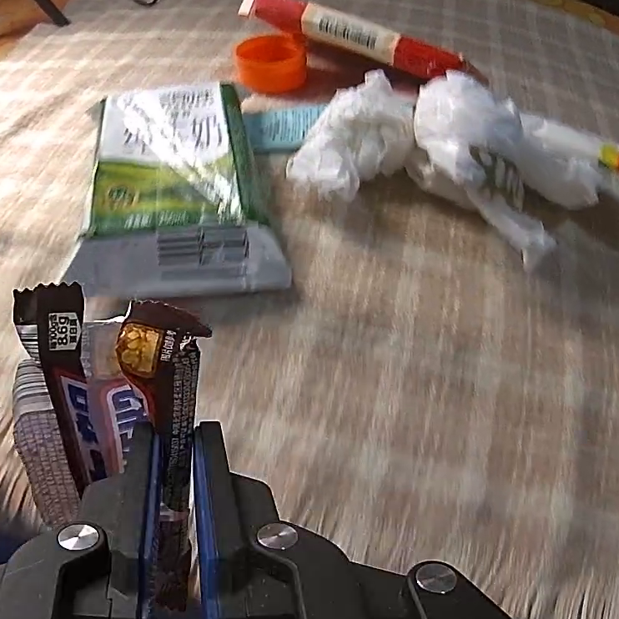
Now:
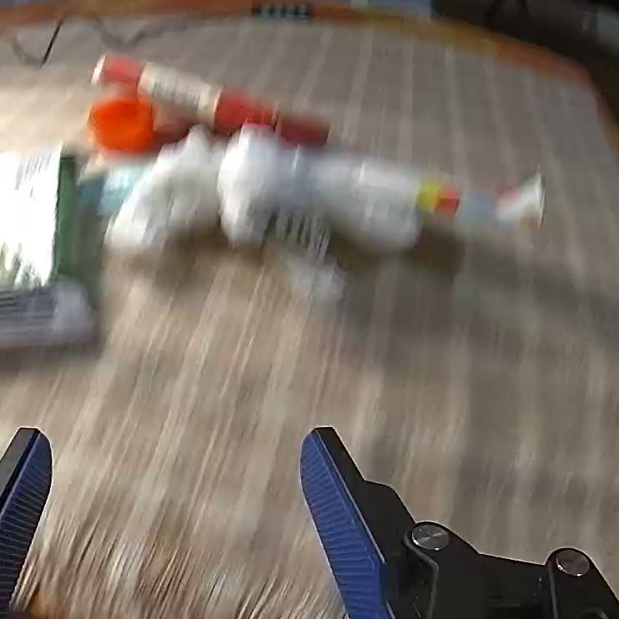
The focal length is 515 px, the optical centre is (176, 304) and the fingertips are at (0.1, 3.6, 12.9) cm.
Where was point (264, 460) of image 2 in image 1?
[484, 425]
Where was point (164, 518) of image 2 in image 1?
[390, 489]
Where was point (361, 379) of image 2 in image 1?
[563, 340]
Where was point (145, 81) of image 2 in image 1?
[309, 17]
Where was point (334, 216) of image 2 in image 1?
[528, 169]
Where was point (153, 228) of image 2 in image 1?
[344, 171]
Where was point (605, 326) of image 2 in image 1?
out of view
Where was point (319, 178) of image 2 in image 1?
[522, 127]
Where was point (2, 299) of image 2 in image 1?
[177, 245]
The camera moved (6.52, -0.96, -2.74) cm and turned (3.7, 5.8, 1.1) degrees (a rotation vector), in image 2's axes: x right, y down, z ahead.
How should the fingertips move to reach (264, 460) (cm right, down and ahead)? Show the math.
Match in image 1: (484, 425)
Lens distortion: too large to triangulate
Depth: about 20.2 cm
Right of the camera: about 3.6 cm
Down from the camera: about 6.4 cm
From the fingertips = (right, down, depth) - fingertips = (3.6, 6.4, 20.2) - (0.1, 3.6, 12.9) = (3.5, 2.8, 7.3) cm
Between the fingers? no
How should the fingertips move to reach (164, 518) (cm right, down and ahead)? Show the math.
Match in image 1: (390, 489)
Lens distortion: too large to triangulate
Depth: about 19.2 cm
Right of the camera: about -0.5 cm
Down from the camera: about 8.5 cm
From the fingertips = (right, down, depth) - fingertips = (-0.5, 8.5, 19.2) - (0.1, 3.6, 12.9) = (-0.6, 4.9, 6.3) cm
Between the fingers? no
